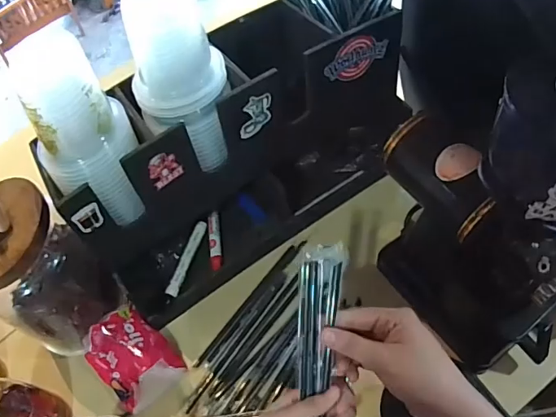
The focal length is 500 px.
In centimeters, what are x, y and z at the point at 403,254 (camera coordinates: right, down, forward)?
(15.0, 5.4, 58.6)

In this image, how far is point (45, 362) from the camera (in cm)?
59.3

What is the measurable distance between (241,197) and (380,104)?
23.5 centimetres

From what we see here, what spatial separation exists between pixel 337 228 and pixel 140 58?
1.114 feet

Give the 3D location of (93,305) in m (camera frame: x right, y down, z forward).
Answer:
(-0.224, 0.107, 0.565)

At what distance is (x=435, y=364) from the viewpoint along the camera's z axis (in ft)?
1.192

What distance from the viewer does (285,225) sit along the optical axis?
0.637 meters

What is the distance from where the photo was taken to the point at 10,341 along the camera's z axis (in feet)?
2.046

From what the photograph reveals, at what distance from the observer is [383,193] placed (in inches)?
26.70

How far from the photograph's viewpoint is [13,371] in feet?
1.956

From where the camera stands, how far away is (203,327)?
597 mm

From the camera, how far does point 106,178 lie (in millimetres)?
459

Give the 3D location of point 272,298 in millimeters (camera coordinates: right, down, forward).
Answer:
(-7, 108, 597)

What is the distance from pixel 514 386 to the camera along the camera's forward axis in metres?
0.518
